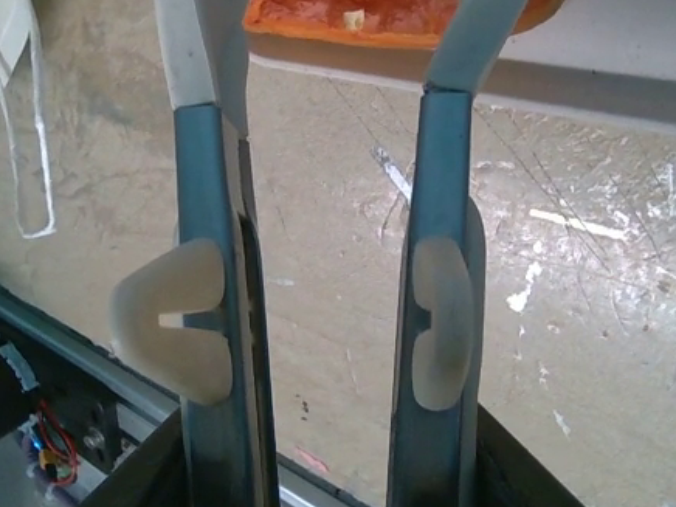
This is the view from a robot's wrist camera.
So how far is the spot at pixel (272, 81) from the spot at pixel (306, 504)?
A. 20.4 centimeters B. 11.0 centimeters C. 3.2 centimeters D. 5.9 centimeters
A
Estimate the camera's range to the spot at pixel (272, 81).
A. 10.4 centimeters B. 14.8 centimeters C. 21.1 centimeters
C
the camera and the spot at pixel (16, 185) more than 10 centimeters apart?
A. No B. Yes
B
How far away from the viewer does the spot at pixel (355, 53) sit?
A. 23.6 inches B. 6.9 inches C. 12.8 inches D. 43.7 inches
B
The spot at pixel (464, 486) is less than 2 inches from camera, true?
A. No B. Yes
A
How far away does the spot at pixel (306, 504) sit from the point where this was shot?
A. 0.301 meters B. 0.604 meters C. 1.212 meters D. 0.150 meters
A
